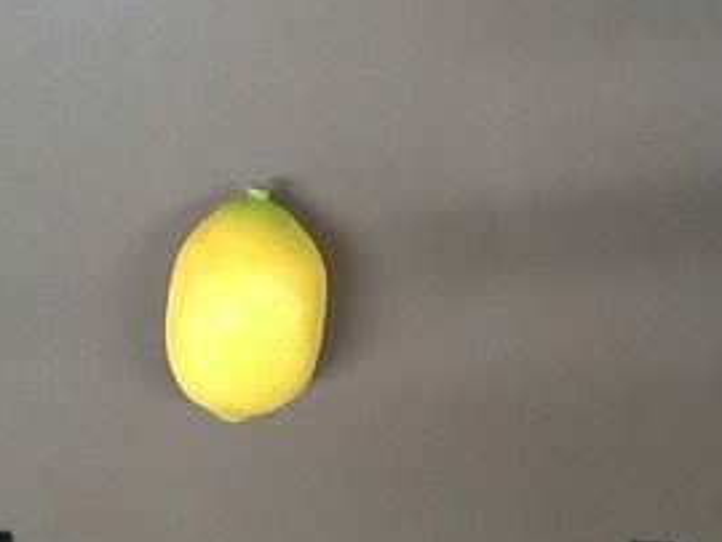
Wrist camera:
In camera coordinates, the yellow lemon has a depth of 15.1 inches.
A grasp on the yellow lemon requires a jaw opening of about 2.4 inches.
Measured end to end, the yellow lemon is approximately 3.6 inches.
